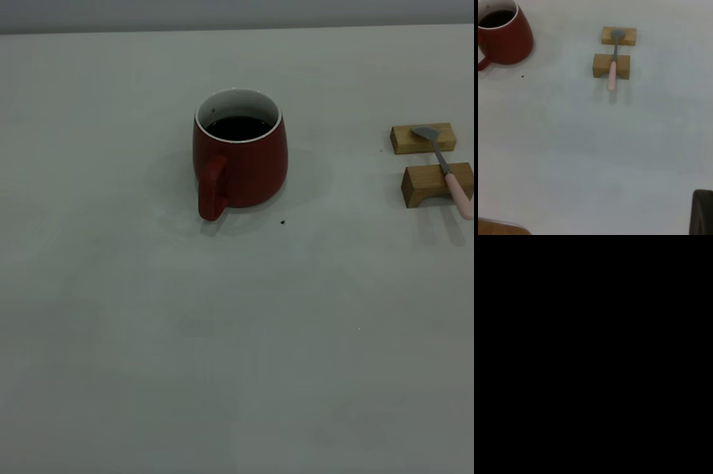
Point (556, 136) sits 51.7 cm from the camera.
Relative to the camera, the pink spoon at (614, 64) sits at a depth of 54.8 cm.
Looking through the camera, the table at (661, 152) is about 49.3 cm away.
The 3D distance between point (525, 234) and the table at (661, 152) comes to 22.2 cm.
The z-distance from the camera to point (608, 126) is 52.1 cm.
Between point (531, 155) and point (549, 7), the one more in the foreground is point (531, 155).
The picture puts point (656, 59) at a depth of 58.2 cm.
